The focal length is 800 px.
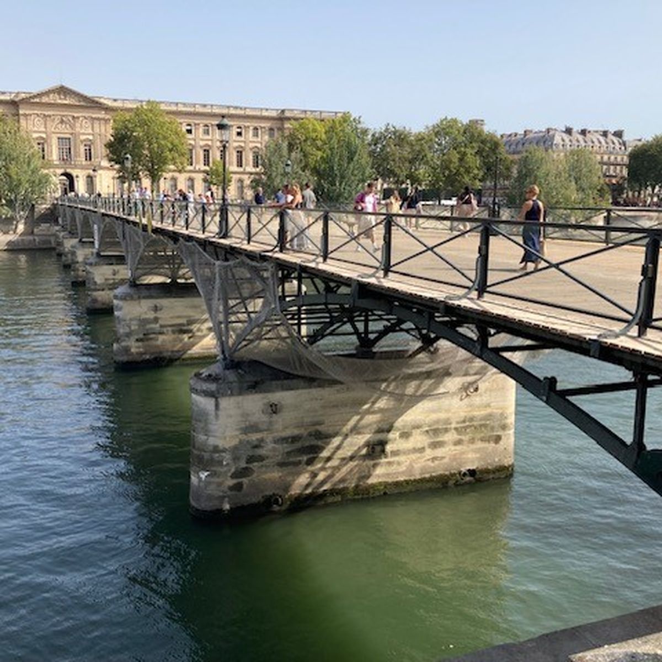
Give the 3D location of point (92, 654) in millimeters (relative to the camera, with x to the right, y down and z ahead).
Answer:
(-3282, 4453, 10984)

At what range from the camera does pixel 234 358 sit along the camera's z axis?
1566 cm

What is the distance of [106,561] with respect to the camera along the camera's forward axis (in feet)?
44.3

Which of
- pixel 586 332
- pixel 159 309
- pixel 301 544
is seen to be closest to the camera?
pixel 586 332

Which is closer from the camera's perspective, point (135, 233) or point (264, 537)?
point (264, 537)

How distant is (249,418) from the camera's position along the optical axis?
15102 mm

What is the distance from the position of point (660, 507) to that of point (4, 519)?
40.7ft

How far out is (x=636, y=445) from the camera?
6.65 m

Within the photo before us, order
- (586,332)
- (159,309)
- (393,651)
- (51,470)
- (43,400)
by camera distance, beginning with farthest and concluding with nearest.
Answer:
(159,309) → (43,400) → (51,470) → (393,651) → (586,332)

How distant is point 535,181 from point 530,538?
58.4m

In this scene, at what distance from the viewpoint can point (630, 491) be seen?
52.0 feet

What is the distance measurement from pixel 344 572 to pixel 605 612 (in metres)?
4.14

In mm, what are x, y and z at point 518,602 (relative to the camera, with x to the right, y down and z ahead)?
(2910, 4209, 12344)

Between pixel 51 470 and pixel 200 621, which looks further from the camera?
pixel 51 470

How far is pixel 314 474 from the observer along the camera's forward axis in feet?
51.4

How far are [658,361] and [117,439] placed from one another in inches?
631

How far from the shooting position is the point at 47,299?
41.9 metres

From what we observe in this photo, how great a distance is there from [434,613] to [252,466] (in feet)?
15.3

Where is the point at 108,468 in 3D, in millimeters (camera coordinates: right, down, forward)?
(-4946, 3058, 17703)

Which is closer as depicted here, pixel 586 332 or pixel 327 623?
pixel 586 332

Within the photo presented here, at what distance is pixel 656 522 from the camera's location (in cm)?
1457

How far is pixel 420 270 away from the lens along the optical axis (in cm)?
1181

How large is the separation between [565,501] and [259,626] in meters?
6.86
